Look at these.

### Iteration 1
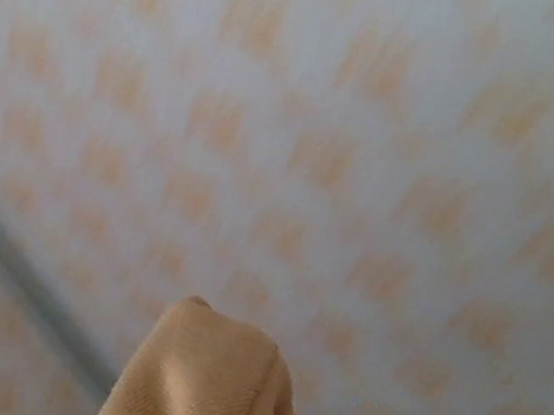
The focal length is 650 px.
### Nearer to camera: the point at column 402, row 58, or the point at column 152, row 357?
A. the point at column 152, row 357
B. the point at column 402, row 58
A

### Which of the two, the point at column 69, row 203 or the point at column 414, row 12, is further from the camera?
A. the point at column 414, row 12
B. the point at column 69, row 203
B

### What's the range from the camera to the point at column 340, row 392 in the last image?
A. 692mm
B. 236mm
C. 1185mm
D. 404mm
A

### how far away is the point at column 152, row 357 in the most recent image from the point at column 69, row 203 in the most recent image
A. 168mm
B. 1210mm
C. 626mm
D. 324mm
C


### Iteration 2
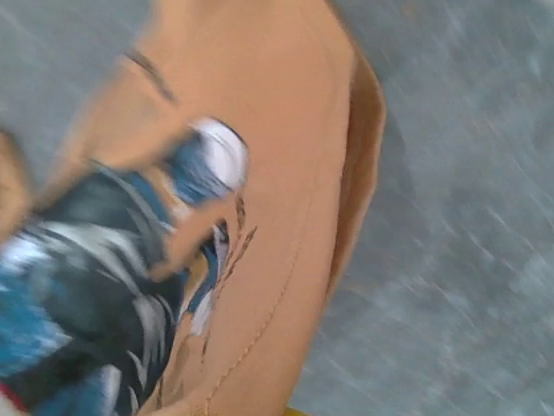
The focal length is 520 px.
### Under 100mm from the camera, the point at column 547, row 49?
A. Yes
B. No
B

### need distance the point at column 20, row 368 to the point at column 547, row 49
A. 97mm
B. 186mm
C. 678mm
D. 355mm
D

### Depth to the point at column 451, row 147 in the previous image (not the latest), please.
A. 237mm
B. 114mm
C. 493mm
C


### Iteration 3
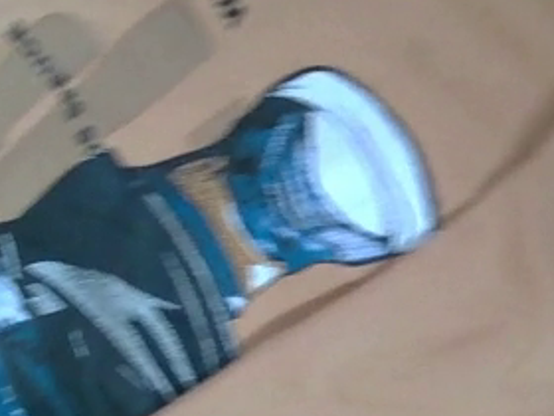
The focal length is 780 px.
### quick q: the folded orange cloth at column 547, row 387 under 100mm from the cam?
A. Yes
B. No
B

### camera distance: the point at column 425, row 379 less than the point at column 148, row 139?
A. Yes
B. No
A

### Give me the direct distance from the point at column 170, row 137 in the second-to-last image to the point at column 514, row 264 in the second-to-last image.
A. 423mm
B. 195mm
B


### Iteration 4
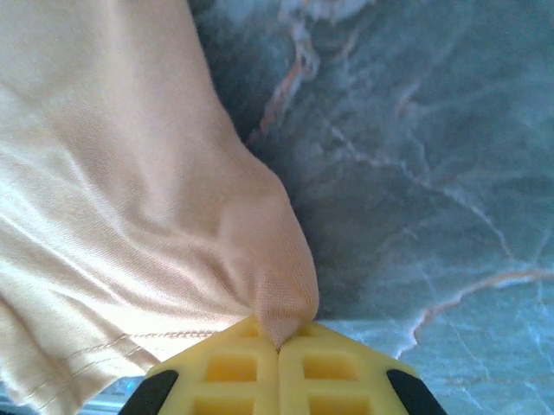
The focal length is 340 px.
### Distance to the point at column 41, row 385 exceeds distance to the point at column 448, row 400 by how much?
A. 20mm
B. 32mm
B

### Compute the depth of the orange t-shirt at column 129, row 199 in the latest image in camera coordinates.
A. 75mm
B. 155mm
A

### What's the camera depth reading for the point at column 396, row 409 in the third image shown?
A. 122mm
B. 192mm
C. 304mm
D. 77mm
B

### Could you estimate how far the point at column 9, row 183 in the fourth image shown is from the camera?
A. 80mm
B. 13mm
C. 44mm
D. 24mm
A

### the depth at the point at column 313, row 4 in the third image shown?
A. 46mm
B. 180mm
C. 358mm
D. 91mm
B

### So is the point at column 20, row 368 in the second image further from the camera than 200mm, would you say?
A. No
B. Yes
B

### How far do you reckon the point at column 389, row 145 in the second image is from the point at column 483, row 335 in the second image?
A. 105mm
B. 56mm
A

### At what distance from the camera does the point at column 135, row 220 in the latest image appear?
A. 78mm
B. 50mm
A

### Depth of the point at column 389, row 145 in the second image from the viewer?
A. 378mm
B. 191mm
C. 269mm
C

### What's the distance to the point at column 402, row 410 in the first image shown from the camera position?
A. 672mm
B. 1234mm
A

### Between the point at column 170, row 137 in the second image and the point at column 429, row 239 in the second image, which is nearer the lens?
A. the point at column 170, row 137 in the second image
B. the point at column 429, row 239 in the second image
B

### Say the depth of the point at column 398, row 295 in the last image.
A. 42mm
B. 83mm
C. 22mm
B

